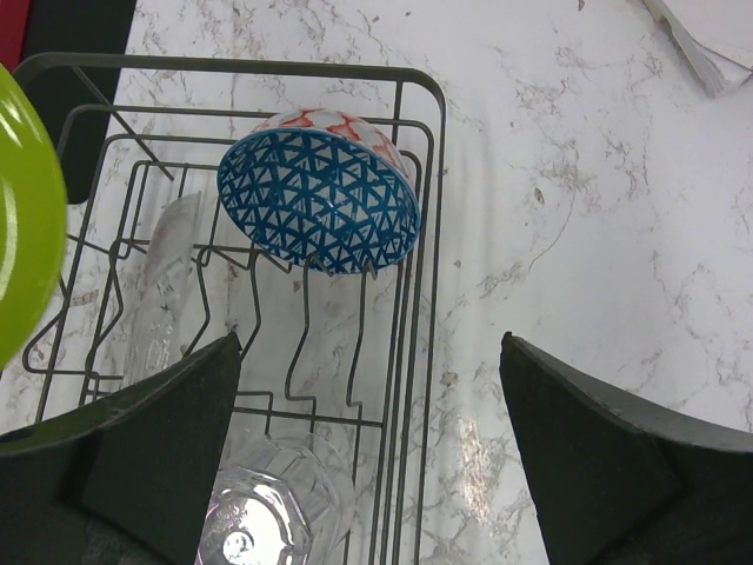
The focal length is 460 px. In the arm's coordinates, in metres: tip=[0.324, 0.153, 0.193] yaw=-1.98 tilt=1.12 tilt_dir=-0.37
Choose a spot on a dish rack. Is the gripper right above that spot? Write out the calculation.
Dish rack: at (357, 391)
Spot straight below the gripper: (393, 376)
Error right in the image ≈ -0.026 m
Error up in the image ≈ -0.009 m
Image right, in the arm's axes = (cos(yaw), sin(yaw)) = (cos(-1.98), sin(-1.98)) = (-0.398, -0.917)
Image up, in the arm's axes = (-sin(yaw), cos(yaw)) = (0.917, -0.398)
Move = error right · image right + error up · image up = -0.026 · (-0.398, -0.917) + (-0.009) · (0.917, -0.398) = (0.002, 0.027) m
Target = tip + move = (0.324, 0.153) + (0.002, 0.027) = (0.326, 0.180) m
Length of the move = √(0.002² + 0.027²) = 0.027 m
Lined up (within 0.02 m)? 0.027 ≥ 0.02, so no
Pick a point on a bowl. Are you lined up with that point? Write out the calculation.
Bowl: at (314, 185)
Spot straight below the gripper: (393, 376)
Error right in the image ≈ -0.048 m
Error up in the image ≈ 0.124 m
Image right, in the arm's axes = (cos(yaw), sin(yaw)) = (cos(-1.98), sin(-1.98)) = (-0.398, -0.917)
Image up, in the arm's axes = (-sin(yaw), cos(yaw)) = (0.917, -0.398)
Move = error right · image right + error up · image up = -0.048 · (-0.398, -0.917) + 0.124 · (0.917, -0.398) = (0.133, -0.005) m
Target = tip + move = (0.324, 0.153) + (0.133, -0.005) = (0.457, 0.148) m
Length of the move = √(0.133² + (-0.005)²) = 0.133 m
Lined up (within 0.02 m)? 0.133 ≥ 0.02, so no
